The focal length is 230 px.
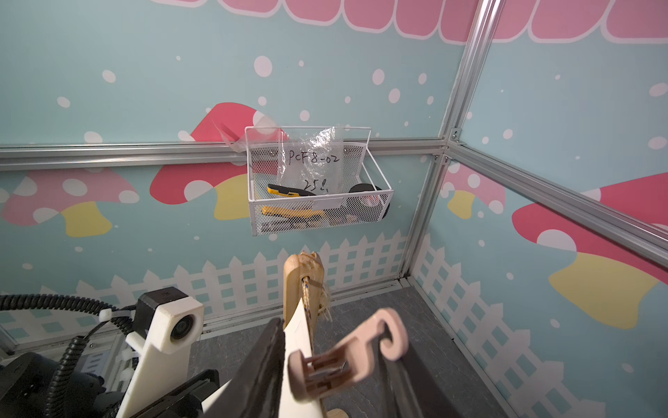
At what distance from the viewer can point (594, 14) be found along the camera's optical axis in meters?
0.352

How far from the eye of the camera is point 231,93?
16.26 inches

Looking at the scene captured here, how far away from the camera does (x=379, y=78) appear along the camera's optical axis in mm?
485

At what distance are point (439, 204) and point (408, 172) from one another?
13.4cm

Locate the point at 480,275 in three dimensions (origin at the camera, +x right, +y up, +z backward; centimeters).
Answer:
(36.8, -16.4, -56.5)

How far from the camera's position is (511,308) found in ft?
1.645

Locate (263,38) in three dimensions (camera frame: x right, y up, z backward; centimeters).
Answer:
(-11.0, 25.6, -39.1)

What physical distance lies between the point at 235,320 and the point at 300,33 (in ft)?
2.102

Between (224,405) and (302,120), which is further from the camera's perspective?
(302,120)

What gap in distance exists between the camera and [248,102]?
42.9 cm

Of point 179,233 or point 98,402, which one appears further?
point 179,233

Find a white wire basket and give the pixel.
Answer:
(307,126)

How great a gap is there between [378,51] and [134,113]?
0.448m

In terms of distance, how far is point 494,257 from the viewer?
52.9 centimetres

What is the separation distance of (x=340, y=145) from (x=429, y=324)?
52.2 centimetres

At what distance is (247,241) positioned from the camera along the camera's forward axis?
568mm

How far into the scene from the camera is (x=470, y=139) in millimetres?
561

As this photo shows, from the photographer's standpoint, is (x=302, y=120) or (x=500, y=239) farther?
(x=500, y=239)
